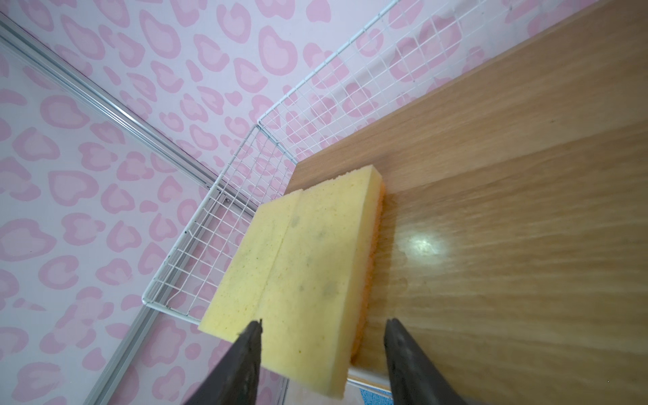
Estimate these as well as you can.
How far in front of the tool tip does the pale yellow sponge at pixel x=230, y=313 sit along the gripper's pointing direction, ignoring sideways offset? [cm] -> 5.0 centimeters
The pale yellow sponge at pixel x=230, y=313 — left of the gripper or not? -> yes
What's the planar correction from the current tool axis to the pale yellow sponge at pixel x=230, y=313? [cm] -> 6.7 centimeters to the left / 5.1 centimeters down
